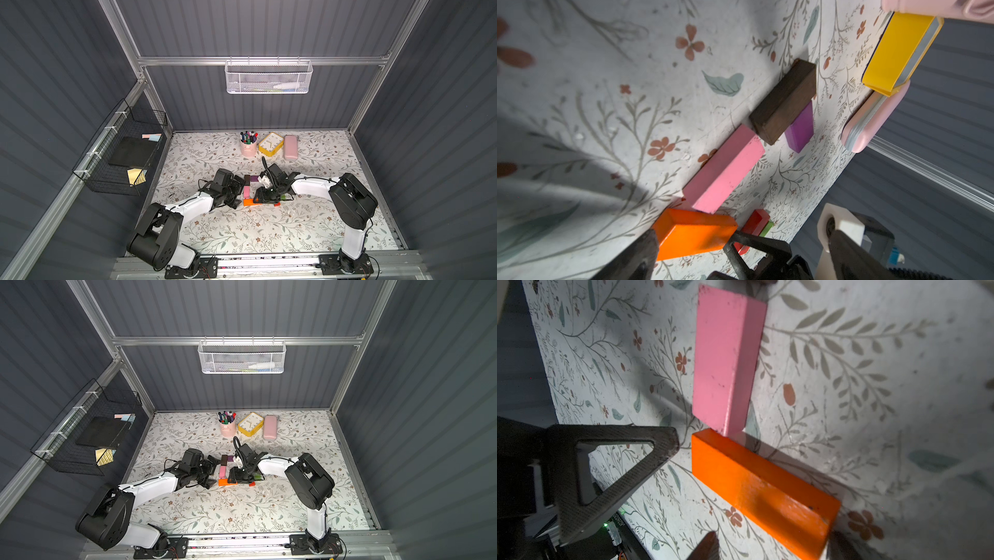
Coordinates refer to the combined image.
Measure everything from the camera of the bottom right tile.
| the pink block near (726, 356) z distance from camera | 9.0 cm |
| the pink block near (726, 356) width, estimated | 3.1 cm |
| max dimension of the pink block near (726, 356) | 5.9 cm |
